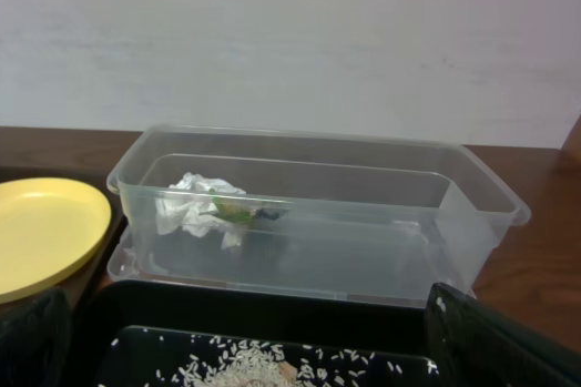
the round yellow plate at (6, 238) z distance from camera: 36.0cm
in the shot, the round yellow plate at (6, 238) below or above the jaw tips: Above
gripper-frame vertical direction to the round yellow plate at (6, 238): Down
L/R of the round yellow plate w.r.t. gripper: Left
